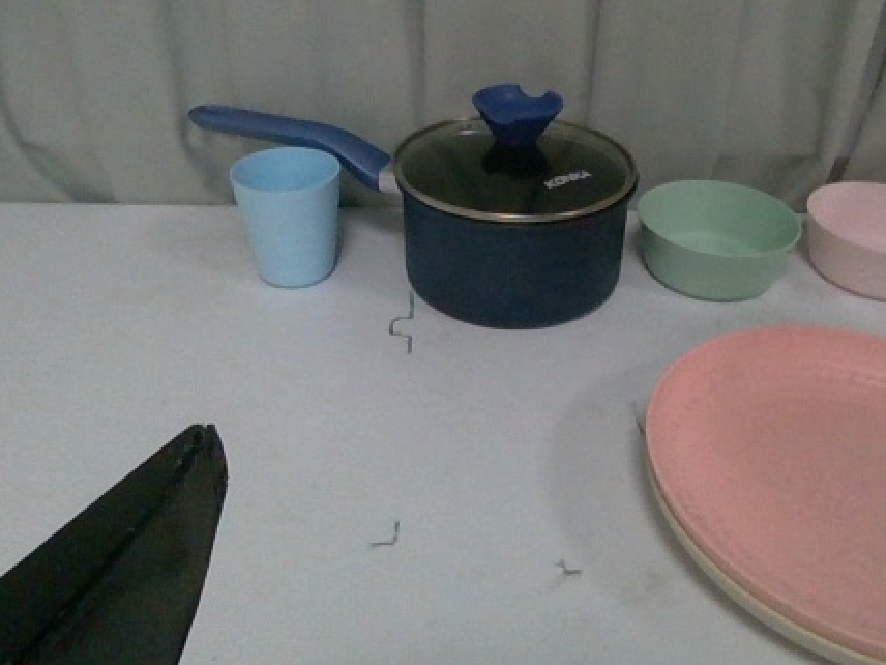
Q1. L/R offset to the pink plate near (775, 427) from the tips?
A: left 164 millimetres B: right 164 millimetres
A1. B: right 164 millimetres

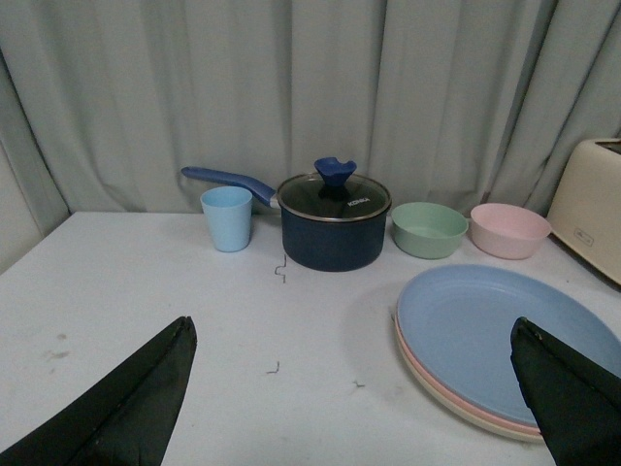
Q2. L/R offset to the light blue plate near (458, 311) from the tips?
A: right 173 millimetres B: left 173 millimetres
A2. A: right 173 millimetres

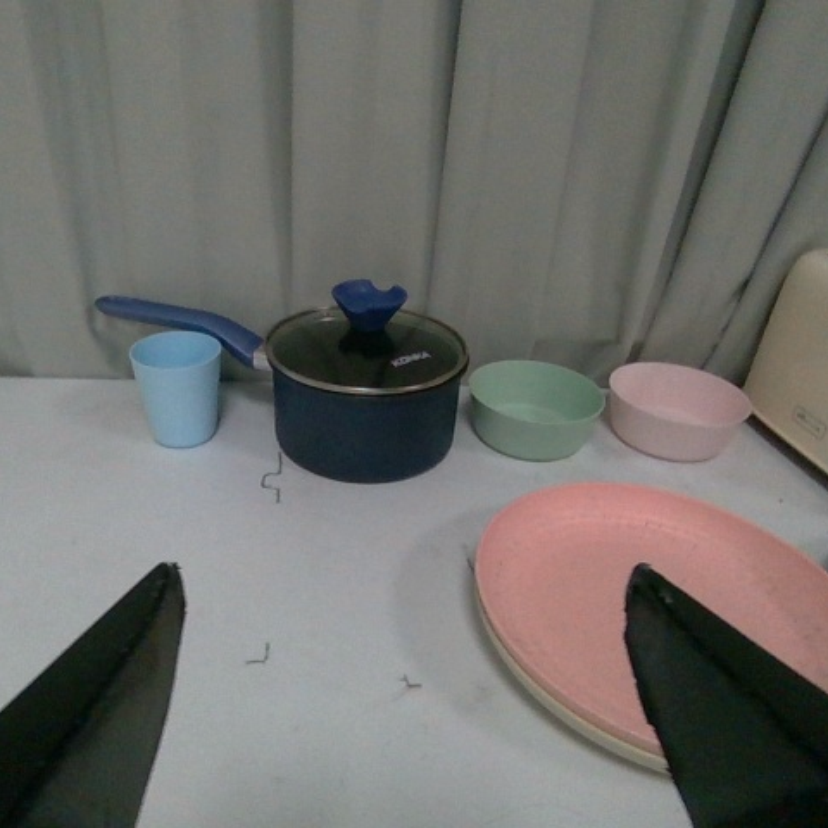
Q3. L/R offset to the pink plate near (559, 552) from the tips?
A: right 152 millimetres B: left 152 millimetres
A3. A: right 152 millimetres

